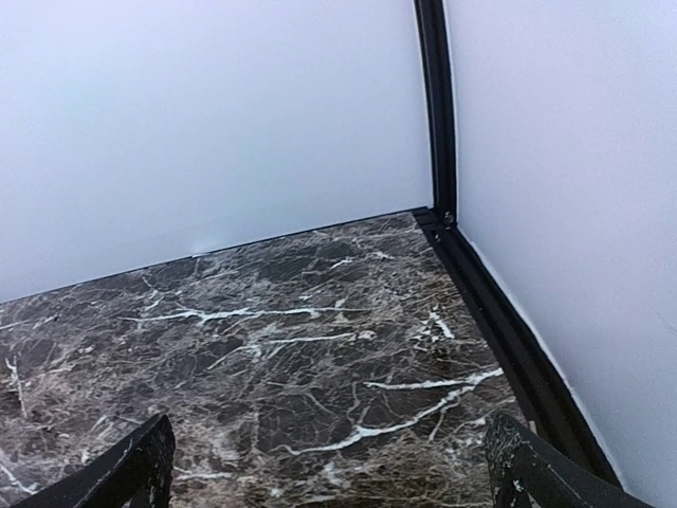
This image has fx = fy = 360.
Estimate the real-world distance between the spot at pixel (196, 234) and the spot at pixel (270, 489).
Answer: approx. 41.0cm
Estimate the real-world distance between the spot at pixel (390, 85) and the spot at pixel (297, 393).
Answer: approx. 39.8cm
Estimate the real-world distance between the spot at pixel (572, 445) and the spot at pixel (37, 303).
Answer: approx. 77.0cm
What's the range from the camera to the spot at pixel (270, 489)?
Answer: approx. 22.4cm
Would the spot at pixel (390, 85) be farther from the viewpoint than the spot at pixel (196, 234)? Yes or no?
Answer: no
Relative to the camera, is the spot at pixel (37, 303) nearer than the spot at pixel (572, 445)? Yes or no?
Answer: no
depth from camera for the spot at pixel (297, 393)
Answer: approx. 29.5cm
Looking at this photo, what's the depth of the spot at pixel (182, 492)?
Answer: approx. 22.5cm
